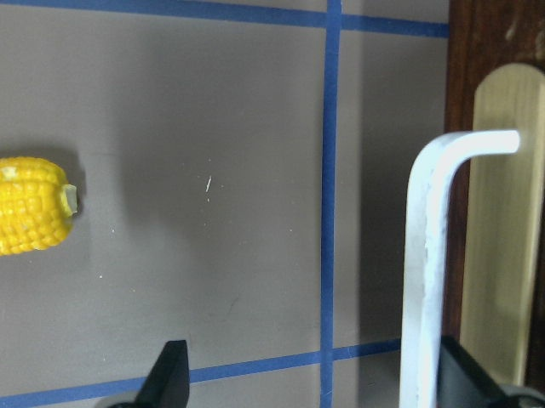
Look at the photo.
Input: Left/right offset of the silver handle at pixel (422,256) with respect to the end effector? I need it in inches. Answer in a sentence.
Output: To line the gripper up with the silver handle at pixel (422,256), it needs to move 1.4in to the right.
